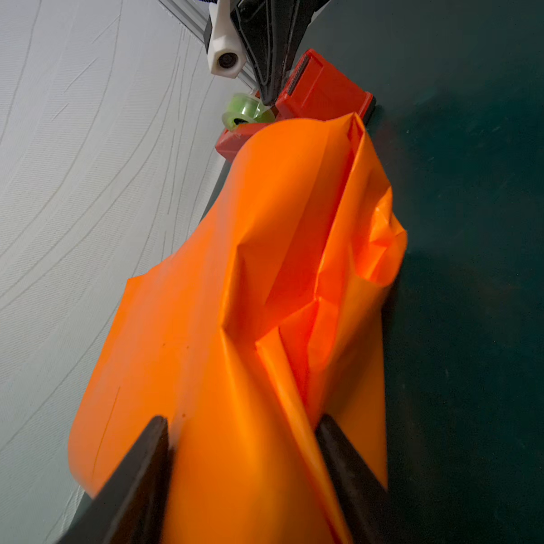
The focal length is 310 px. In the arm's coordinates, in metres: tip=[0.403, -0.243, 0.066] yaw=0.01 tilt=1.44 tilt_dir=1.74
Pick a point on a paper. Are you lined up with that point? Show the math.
Paper: pixel (258, 306)
Where the gripper would land if lowered vertically: (360, 481)
Error right in the image ≈ 0.037 m, ignoring height (the point only appears left of the landing spot because of the viewpoint)
Error up in the image ≈ 0.011 m
Image right, in the arm's axes = (cos(yaw), sin(yaw)) = (cos(0.01), sin(0.01)) = (1.000, 0.010)
Image up, in the arm's axes = (-sin(yaw), cos(yaw)) = (-0.010, 1.000)
Move = error right · image right + error up · image up = 0.037 · (1.000, 0.010) + 0.011 · (-0.010, 1.000) = (0.037, 0.011) m
New position = tip + move = (0.403, -0.243) + (0.037, 0.011) = (0.440, -0.232) m
Distance to move = √(0.037² + 0.011²) = 0.039 m
Lined up (within 0.02 m)? 0.039 ≥ 0.02, so no
